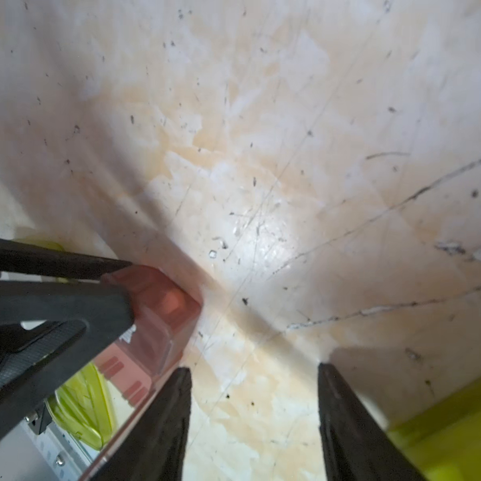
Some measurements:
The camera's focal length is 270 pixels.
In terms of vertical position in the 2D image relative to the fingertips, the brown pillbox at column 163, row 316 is further up.
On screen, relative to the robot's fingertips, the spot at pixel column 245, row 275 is higher.
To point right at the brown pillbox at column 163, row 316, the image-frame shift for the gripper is up.
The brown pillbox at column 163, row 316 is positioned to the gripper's left.
